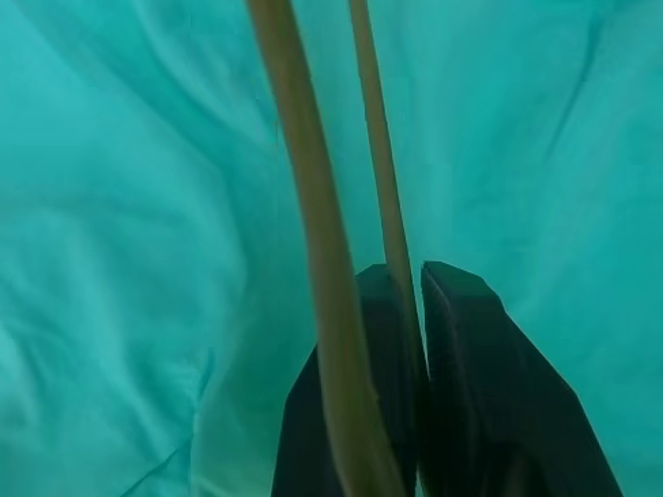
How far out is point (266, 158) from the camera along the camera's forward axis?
0.181m

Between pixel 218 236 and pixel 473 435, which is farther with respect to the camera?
pixel 218 236

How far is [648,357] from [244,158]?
14.2 cm

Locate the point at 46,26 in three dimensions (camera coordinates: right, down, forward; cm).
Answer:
(-11.1, -8.7, 21.1)

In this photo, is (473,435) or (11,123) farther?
(11,123)

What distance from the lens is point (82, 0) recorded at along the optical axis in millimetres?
211

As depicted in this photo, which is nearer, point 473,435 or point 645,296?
point 473,435

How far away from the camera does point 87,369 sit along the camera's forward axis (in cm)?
17.0

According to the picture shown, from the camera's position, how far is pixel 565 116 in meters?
0.171

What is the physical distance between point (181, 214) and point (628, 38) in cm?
16.2

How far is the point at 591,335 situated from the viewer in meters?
0.157

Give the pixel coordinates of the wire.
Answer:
(381, 176)

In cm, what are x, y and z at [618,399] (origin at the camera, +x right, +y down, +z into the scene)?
(8.4, 4.5, 15.3)

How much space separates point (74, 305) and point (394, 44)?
0.440 feet

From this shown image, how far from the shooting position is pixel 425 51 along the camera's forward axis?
173 millimetres

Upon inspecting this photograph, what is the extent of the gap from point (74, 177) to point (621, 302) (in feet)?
0.611

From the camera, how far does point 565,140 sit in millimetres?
169

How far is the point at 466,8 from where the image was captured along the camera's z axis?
0.175 metres
